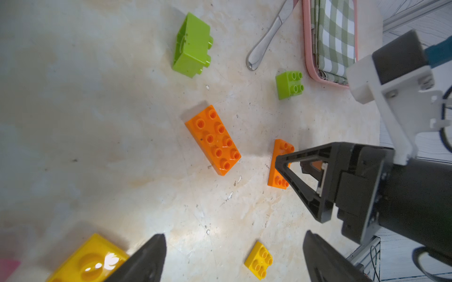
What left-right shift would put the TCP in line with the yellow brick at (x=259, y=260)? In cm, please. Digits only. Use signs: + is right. 3.6
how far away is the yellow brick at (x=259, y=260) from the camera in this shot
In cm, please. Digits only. 20.1
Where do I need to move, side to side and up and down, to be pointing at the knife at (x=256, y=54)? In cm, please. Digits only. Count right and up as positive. (3.2, 9.8)
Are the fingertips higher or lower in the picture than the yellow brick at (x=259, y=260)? higher
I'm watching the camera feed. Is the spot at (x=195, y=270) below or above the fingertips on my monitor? below
